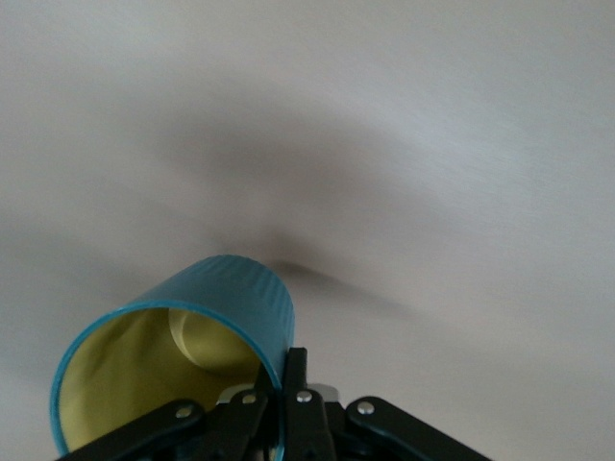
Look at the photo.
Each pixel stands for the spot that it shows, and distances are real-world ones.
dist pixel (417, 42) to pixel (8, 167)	26.5cm
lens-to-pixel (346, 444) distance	10.7cm
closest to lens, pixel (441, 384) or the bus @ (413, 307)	can't see any bus
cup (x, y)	(178, 359)
